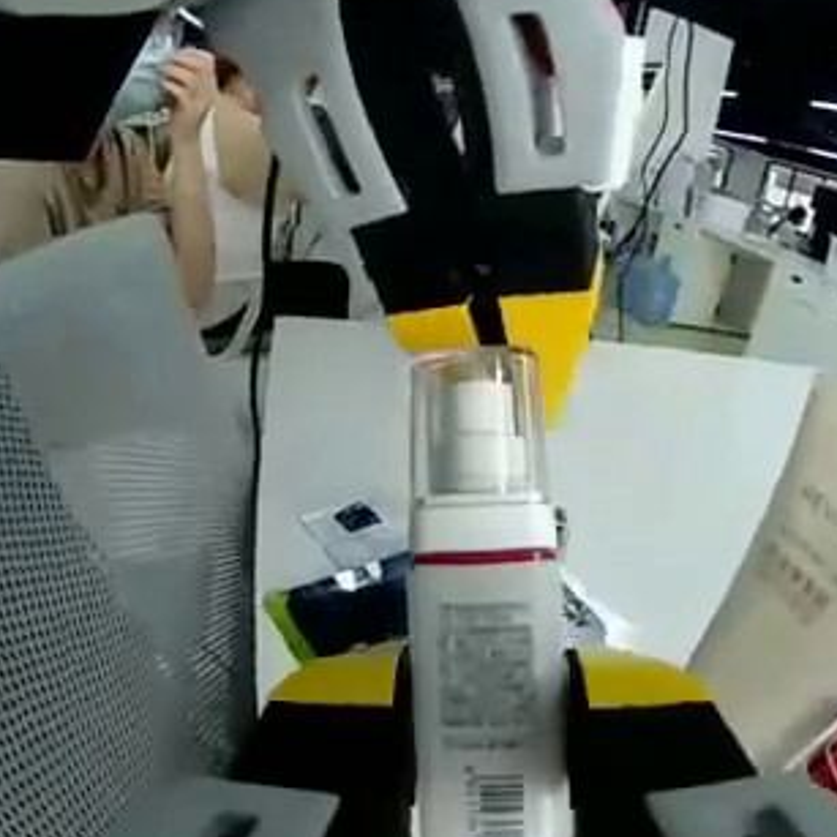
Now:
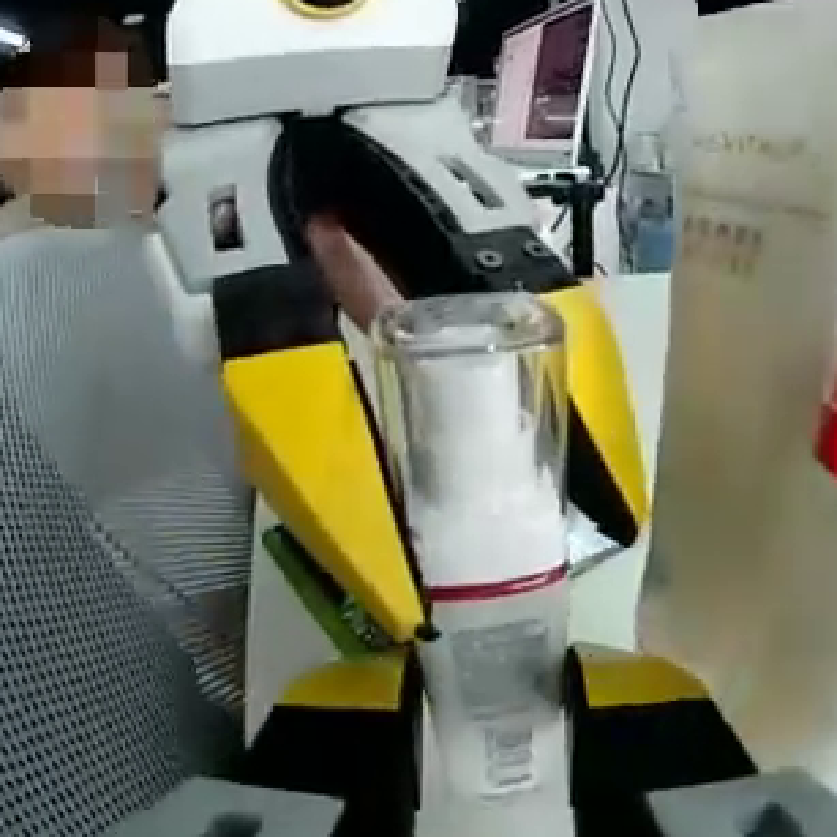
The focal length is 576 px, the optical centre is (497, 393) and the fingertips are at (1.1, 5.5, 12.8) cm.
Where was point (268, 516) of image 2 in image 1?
[272, 565]
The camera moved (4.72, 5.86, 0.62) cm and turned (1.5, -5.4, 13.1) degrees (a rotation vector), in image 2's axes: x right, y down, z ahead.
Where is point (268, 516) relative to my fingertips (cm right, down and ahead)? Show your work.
Same point in image 1: (272, 565)
Lens distortion: too large to triangulate
Depth ≈ 26.3 cm
Right of the camera ≈ -11.2 cm
Down from the camera ≈ 6.0 cm
From the fingertips = (right, down, depth) - fingertips = (-11.2, 6.0, 26.3) - (1.1, 5.5, 12.8) = (-12.3, 0.5, 13.5) cm
Between the fingers? no
